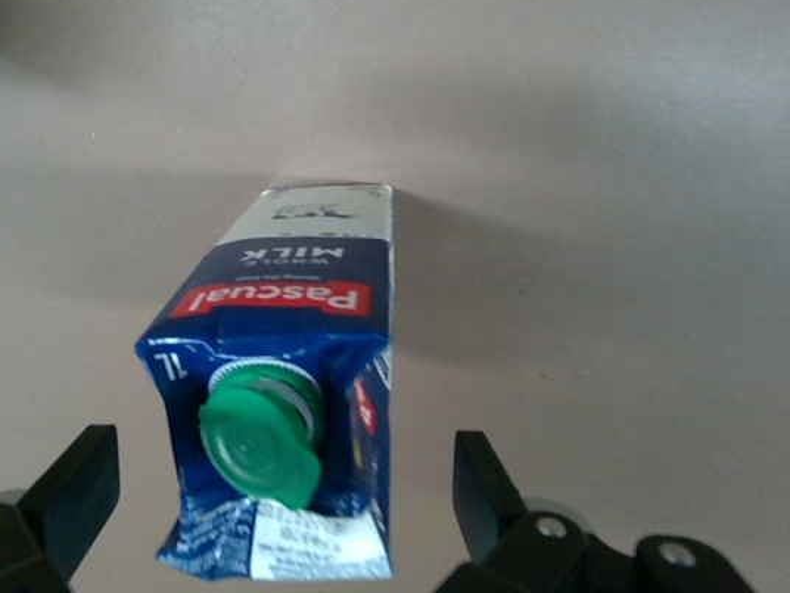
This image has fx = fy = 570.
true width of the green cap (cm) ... 3.0
